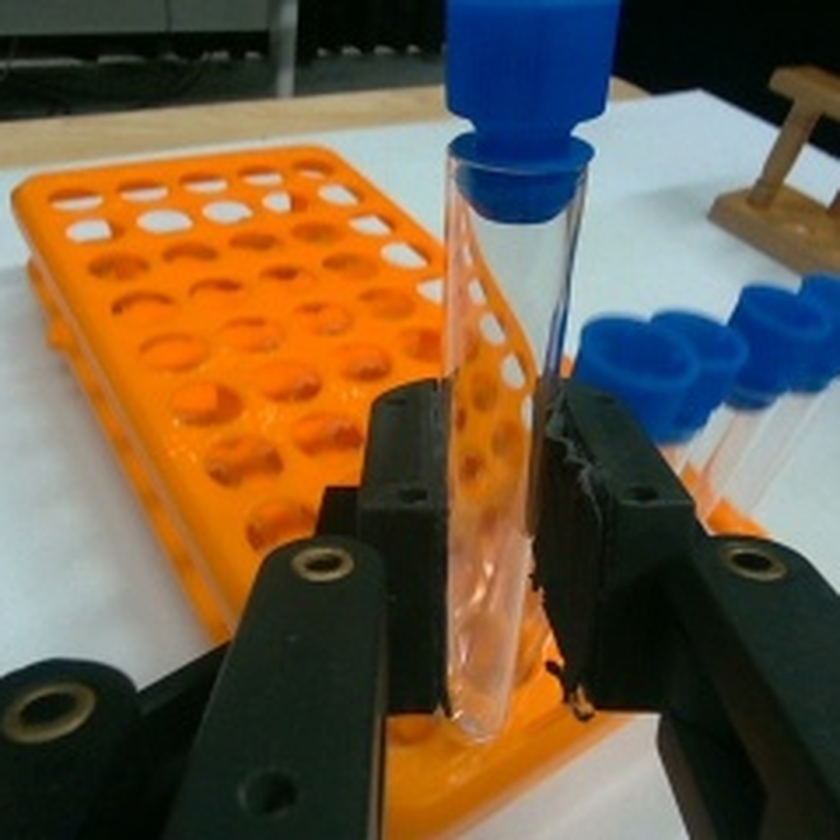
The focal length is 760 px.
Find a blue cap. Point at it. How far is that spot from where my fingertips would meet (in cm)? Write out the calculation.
Where the fingertips would meet: pixel (484, 471), depth ≈ 11.4 cm
Blue cap: pixel (635, 358), depth ≈ 8.8 cm
Forward = object depth - fingertip depth = 8.8 - 11.4 = -2.6 cm
Right of the fingertips ≈ 1.5 cm
Down from the fingertips ≈ -1.5 cm
Straight-line distance = √(forward² + right² + down²) = √((-2.6)² + 1.5² + (-1.5)²) = 3.4 cm
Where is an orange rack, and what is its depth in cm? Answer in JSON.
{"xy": [236, 274], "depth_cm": 23.7}
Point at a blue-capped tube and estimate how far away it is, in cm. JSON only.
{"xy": [530, 47], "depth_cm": 6.0}
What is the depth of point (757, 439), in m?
0.151
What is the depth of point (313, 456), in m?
0.185
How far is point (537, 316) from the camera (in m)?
0.073
